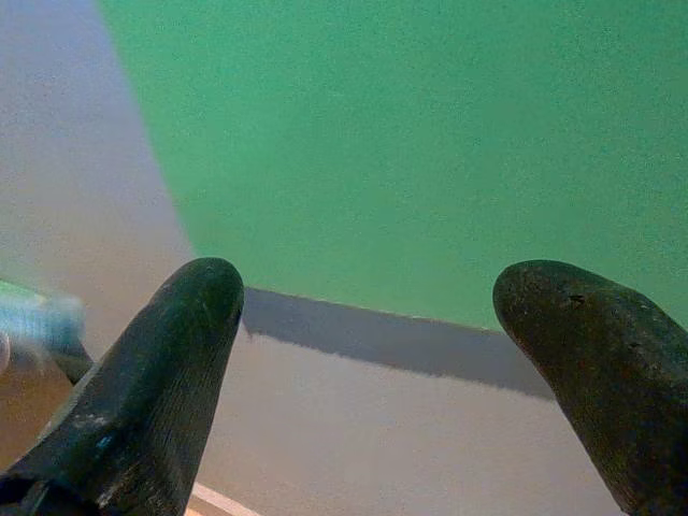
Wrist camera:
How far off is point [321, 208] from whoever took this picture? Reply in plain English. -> Maybe 24.0 centimetres.
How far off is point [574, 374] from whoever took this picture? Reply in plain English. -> Maybe 7.8 centimetres.
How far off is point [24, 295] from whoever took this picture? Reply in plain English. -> Maybe 57.8 centimetres.
